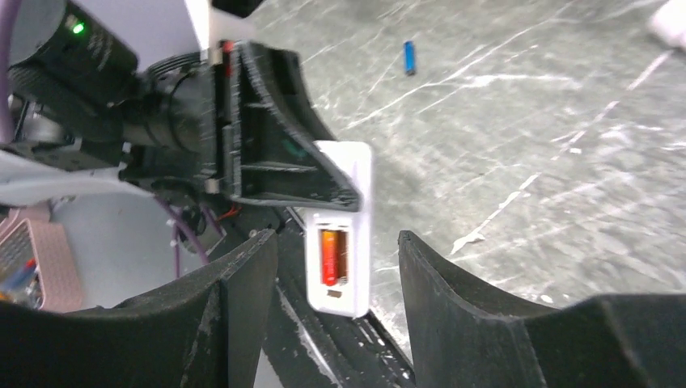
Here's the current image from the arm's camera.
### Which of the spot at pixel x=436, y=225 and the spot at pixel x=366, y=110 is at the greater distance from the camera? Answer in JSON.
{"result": "spot at pixel x=366, y=110"}

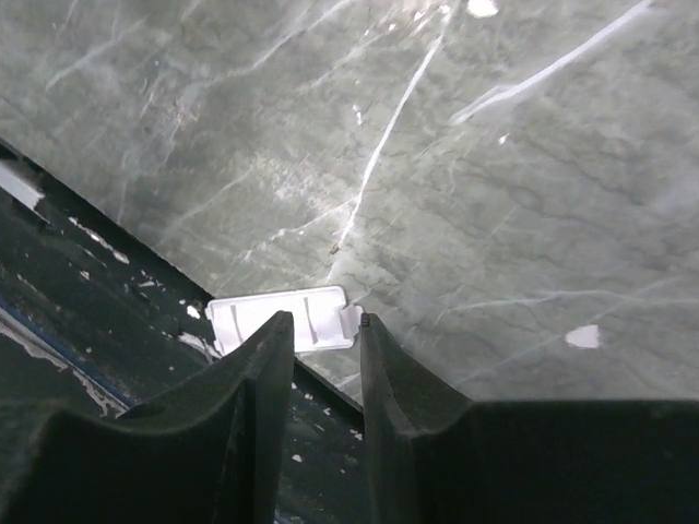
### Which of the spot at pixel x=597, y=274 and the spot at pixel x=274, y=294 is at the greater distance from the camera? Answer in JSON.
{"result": "spot at pixel x=274, y=294"}

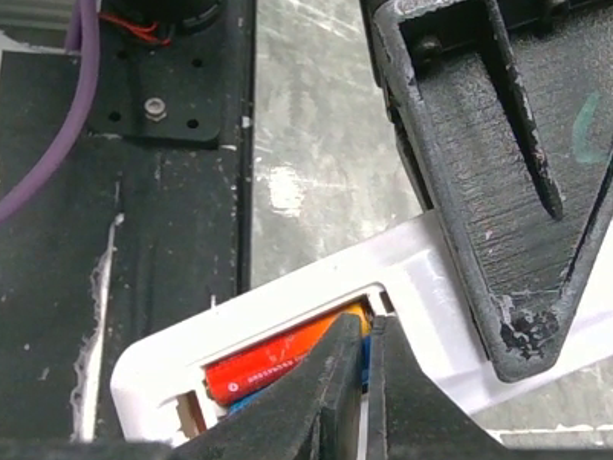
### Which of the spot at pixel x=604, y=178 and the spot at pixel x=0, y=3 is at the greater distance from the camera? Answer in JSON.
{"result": "spot at pixel x=0, y=3"}

